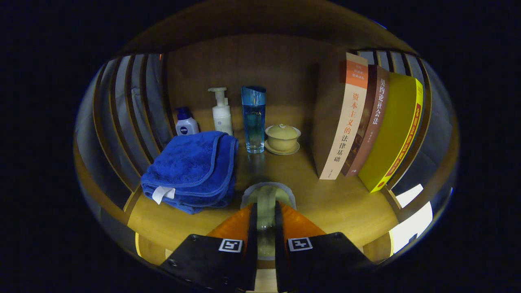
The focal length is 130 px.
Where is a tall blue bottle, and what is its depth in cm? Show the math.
Position in the image: (253, 118)
Edge pixels: (243, 119), (265, 119)
Apparent size = 265 - 243 = 22 px
Real size ~ 5.0 cm
Depth = focal length * real size / apparent size = 130 * 5.0 / 22 = 29.5 cm
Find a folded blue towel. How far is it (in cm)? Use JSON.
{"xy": [193, 171], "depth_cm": 19.2}
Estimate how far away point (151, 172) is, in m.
0.184
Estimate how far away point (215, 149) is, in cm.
21.2
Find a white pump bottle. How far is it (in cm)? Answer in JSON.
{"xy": [222, 112], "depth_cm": 31.1}
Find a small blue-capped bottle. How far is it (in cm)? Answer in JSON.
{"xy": [186, 125], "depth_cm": 31.5}
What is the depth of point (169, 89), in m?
0.283
